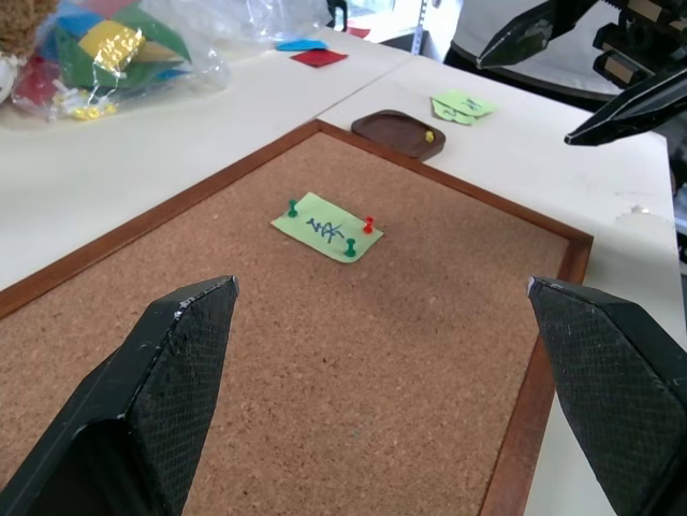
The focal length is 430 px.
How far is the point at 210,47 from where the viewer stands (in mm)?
490

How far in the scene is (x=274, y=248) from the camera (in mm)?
300

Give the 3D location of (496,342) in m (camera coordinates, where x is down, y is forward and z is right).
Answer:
(0.054, 0.261, 0.096)

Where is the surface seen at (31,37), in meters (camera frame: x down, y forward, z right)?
(-0.174, 0.332, -0.247)

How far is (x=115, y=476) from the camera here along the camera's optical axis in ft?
0.189

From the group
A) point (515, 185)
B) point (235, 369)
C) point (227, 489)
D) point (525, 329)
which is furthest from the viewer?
point (515, 185)

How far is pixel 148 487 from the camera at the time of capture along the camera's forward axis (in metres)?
0.062

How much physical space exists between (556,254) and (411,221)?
0.120 m

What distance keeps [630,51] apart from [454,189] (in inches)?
7.32

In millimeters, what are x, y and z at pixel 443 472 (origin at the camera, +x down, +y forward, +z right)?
(103, 198, 49)

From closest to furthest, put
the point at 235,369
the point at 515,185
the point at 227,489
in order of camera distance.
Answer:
the point at 227,489, the point at 235,369, the point at 515,185

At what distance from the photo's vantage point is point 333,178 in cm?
37.9

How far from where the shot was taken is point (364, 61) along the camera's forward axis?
634mm

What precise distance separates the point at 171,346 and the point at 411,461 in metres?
0.167

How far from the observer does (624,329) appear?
0.070 metres

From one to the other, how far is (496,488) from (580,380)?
139 mm

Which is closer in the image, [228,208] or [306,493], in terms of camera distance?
[306,493]

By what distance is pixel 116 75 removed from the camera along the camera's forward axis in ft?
1.311

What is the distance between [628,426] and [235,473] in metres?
0.170

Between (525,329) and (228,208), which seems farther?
(228,208)

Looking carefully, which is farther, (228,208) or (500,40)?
(228,208)

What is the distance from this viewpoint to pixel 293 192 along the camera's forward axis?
0.353 m

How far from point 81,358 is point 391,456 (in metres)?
0.167
